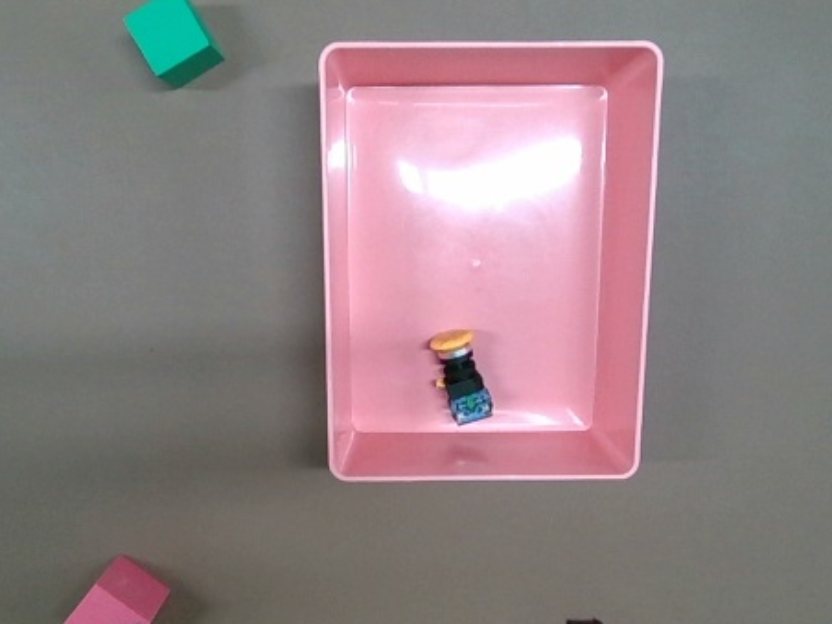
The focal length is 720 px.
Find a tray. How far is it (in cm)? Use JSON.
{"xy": [334, 262], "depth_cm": 55.0}
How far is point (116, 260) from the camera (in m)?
0.618
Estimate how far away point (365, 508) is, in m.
0.666
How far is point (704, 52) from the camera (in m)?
0.583
